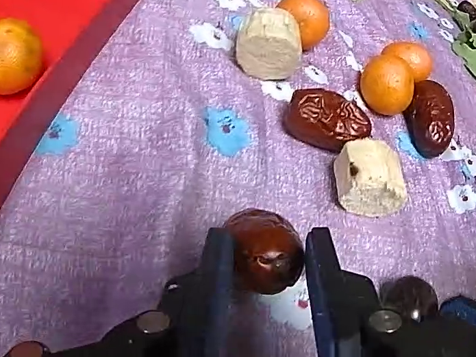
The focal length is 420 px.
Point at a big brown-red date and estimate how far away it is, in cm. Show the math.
Location: (322, 118)
Opposite edges: (288, 105), (368, 136)
Span in pixels = √((368 − 288)² + (136 − 105)²) = 86 px
True span ≈ 4.4 cm
Distance from the camera = focal length × true span / span in pixels = 420 × 4.4 / 86 = 21.5 cm
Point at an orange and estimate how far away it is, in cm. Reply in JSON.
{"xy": [5, 53], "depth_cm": 14.1}
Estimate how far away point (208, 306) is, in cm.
8.8
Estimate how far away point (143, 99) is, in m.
0.187
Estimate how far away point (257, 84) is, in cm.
22.8
